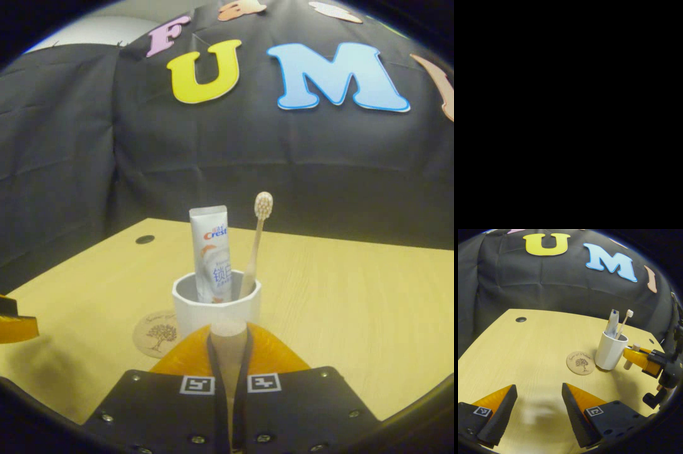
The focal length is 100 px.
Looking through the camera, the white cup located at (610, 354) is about 11.3 inches away.
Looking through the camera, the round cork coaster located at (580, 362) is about 13.1 inches away.
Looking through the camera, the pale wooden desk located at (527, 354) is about 12.3 inches away.
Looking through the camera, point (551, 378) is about 10.4 inches away.
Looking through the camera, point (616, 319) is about 10.6 inches away.
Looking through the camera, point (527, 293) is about 23.3 inches away.
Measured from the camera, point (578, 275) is 20.9 inches away.
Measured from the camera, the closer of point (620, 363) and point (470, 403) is point (470, 403).
